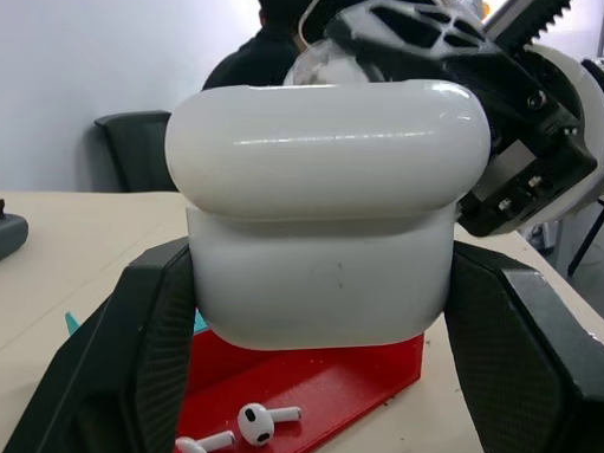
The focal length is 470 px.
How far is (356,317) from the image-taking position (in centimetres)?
8.6

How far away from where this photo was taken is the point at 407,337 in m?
0.089

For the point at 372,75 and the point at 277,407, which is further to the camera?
the point at 277,407

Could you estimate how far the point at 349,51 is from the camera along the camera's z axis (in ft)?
0.329

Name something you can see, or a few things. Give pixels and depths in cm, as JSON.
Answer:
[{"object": "case", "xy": [323, 211], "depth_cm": 7.8}]

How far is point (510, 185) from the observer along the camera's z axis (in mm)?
132

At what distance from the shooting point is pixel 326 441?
25.5 cm

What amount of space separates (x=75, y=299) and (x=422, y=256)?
40.7 cm

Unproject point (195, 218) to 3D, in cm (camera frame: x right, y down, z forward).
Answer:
(-2.0, -0.2, 8.7)

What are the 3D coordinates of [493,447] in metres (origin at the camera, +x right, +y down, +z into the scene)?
(0.030, 0.035, 0.074)

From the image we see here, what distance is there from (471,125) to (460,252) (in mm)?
26

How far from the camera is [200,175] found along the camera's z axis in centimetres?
7.5

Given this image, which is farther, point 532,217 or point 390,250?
point 532,217

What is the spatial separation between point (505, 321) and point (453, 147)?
0.028 m

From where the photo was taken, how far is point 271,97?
3.08 inches

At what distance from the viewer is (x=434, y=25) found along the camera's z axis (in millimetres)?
115

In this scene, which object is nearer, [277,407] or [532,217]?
[532,217]

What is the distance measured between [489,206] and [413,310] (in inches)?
2.55
